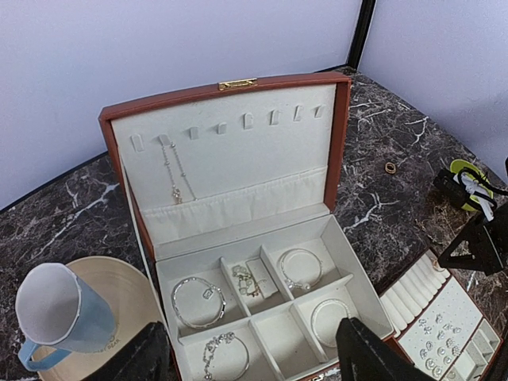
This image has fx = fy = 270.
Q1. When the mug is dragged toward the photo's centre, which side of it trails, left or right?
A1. Left

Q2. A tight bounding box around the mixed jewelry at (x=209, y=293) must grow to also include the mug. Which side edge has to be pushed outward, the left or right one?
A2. Left

